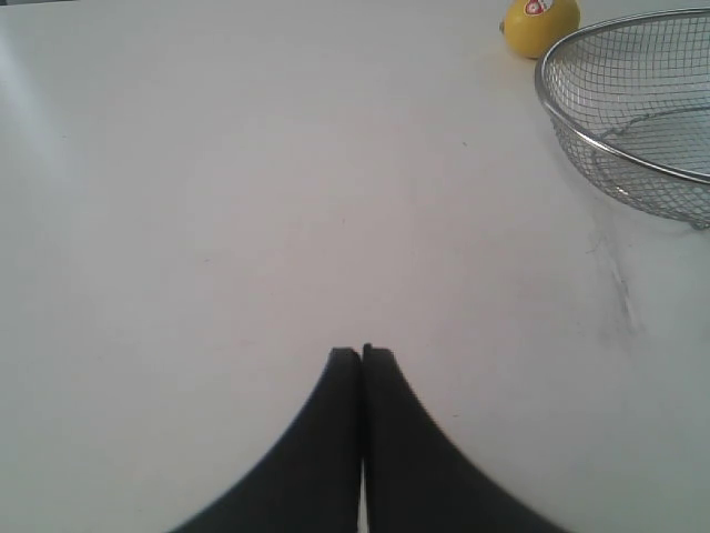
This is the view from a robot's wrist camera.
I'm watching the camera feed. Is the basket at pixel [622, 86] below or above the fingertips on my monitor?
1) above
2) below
1) above

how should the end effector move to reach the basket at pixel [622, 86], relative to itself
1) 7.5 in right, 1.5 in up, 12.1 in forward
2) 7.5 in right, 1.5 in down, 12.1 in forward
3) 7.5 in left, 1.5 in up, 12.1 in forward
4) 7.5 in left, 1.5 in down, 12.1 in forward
1) 7.5 in right, 1.5 in up, 12.1 in forward

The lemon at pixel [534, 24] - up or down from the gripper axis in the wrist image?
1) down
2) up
2) up

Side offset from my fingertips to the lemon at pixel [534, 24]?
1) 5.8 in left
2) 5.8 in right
2) 5.8 in right

